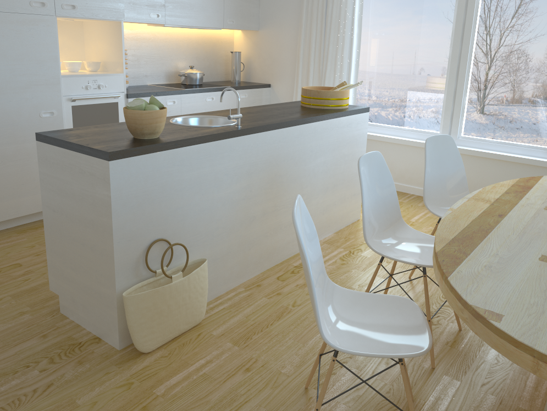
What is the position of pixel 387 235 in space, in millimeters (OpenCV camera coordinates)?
(593, 153, 2536)

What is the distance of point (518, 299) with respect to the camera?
142 centimetres

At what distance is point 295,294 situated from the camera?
289 centimetres

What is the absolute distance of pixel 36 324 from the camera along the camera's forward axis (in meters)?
2.51

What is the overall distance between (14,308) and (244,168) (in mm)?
1439

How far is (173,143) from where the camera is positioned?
2300mm

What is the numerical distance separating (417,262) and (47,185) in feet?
5.96

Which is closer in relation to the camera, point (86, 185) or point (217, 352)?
point (86, 185)

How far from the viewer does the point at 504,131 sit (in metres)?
4.32

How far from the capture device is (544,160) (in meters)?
4.06

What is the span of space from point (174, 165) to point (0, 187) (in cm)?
186

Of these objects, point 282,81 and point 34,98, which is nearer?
point 34,98

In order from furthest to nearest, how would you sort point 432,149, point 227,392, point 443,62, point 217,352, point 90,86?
point 443,62
point 90,86
point 432,149
point 217,352
point 227,392

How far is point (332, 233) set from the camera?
150 inches

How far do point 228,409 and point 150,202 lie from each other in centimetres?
95

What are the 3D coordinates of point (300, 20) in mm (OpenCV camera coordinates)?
(296, -1993, 5118)

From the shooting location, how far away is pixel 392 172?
4.98 m

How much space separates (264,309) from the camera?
2.72 meters

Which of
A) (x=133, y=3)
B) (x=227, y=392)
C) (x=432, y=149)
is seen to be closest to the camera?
(x=227, y=392)

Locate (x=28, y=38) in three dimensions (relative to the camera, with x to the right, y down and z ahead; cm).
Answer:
(-173, -118, 337)

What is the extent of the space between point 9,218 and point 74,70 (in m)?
1.31

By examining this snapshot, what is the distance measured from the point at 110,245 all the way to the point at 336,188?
6.42 ft

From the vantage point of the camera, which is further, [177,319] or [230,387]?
[177,319]
